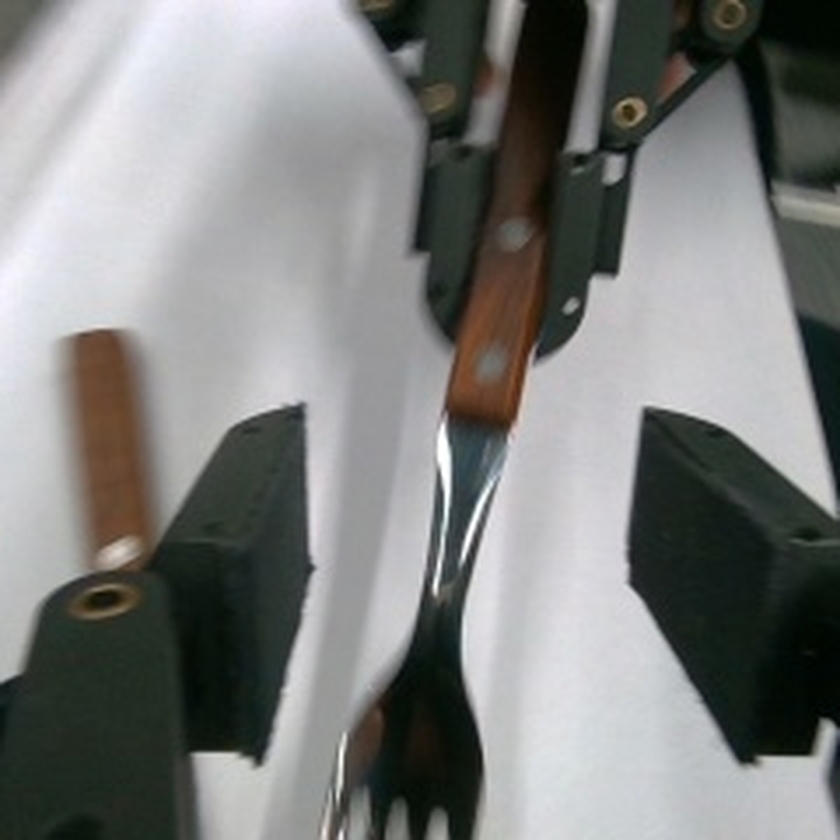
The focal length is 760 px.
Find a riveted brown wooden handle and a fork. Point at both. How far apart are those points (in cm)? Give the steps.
Riveted brown wooden handle: pixel (110, 414), depth: about 17.9 cm
Fork: pixel (407, 761), depth: about 12.5 cm
Gap across the image: about 9.1 cm
Depth gap = 17.9 - 12.5 = 5.4 cm
Total distance = sqrt(gap across the image^2 + depth gap^2) = sqrt(9.1^2 + 5.4^2) = 10.6 cm
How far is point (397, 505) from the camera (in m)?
0.184
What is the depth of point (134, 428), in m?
0.179
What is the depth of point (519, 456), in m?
0.195
